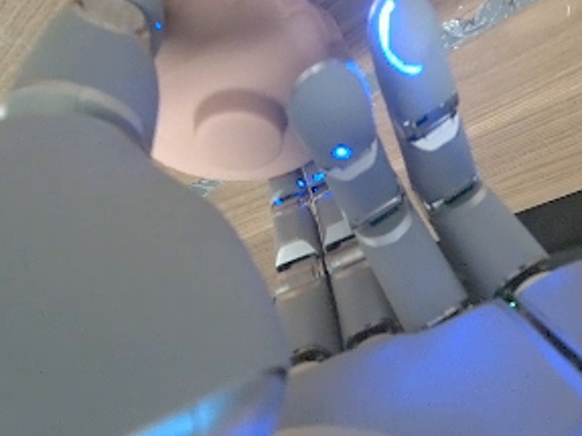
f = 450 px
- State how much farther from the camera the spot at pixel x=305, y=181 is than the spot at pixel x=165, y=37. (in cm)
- 3.2 cm
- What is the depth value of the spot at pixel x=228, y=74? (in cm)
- 12.8 cm
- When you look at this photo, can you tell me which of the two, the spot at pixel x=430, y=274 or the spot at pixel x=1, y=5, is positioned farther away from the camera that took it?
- the spot at pixel x=1, y=5
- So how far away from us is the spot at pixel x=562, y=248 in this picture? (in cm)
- 40.1 cm
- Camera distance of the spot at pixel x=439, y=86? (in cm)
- 10.1 cm
